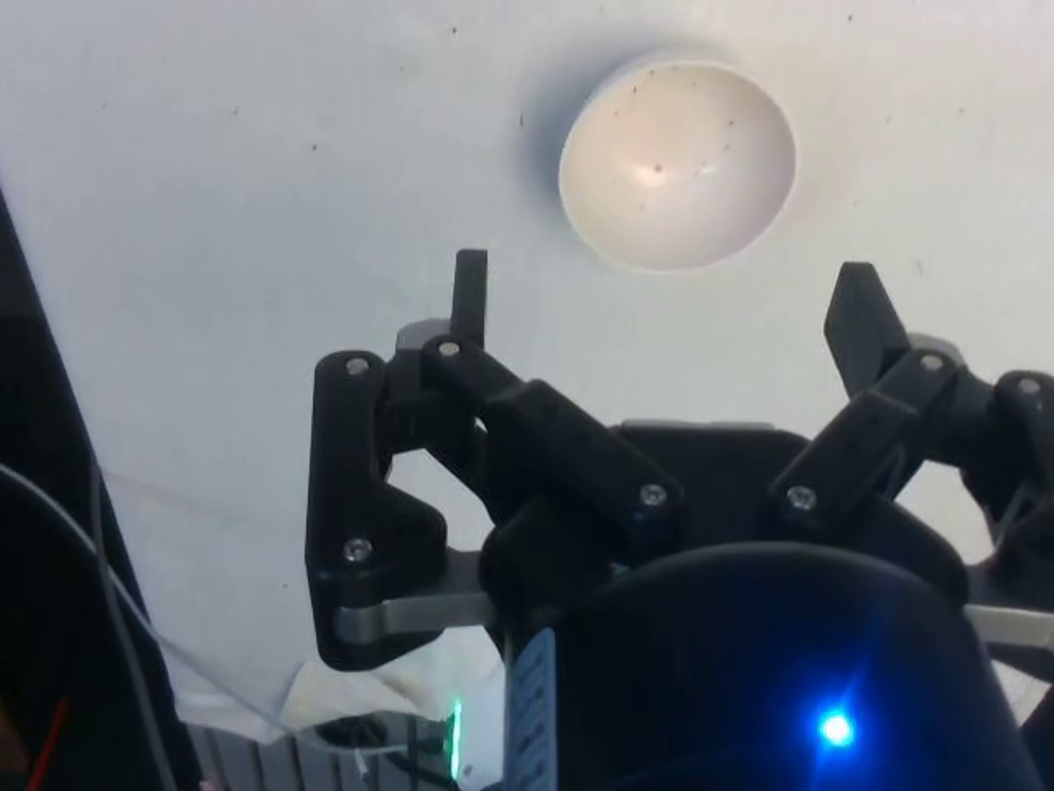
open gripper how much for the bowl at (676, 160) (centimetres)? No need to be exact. About 12 cm.
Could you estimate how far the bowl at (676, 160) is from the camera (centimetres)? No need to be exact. About 54 cm.
